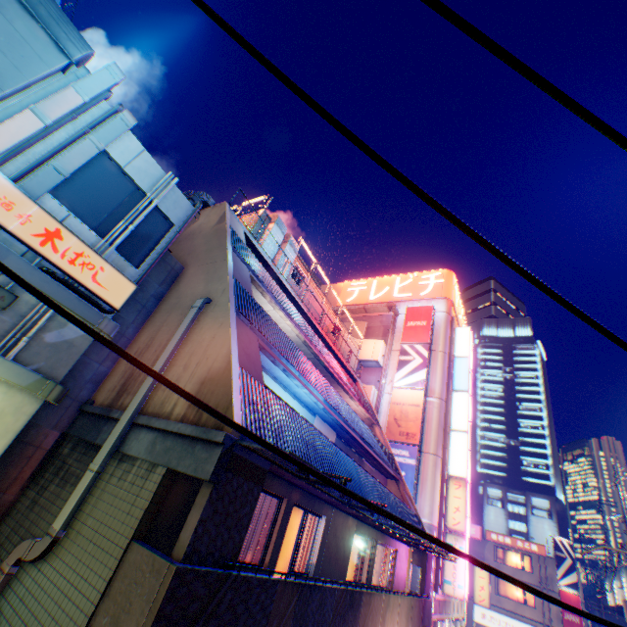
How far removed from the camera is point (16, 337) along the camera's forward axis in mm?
5332

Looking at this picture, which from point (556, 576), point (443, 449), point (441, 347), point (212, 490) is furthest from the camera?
point (556, 576)

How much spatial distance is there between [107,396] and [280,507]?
555 centimetres

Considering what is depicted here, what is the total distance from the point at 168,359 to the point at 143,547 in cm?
378

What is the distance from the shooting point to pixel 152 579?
4543 mm

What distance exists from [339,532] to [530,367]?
80686mm

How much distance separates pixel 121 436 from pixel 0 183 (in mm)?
5041

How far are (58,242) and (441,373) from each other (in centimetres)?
2741

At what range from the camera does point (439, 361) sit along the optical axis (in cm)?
2781

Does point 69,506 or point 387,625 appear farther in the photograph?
point 387,625

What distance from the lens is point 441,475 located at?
2308 centimetres

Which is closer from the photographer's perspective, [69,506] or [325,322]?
[69,506]

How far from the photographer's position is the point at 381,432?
22094 millimetres

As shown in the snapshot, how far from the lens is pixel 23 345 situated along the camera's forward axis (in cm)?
536

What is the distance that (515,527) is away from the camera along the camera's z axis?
58.1m

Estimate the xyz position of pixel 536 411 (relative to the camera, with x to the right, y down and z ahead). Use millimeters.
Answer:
(48299, 21337, 67938)

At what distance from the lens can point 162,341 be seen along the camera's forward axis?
867 centimetres

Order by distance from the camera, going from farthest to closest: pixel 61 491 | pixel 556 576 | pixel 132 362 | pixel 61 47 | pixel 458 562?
pixel 556 576, pixel 458 562, pixel 61 491, pixel 61 47, pixel 132 362

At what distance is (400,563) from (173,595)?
1609 cm

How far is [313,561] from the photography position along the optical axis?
32.2 feet

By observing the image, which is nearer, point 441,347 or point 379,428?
point 379,428

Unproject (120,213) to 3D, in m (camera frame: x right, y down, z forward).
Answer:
(-4.33, -2.24, 7.01)

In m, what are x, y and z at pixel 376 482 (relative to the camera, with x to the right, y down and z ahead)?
(2.68, 7.18, 13.32)
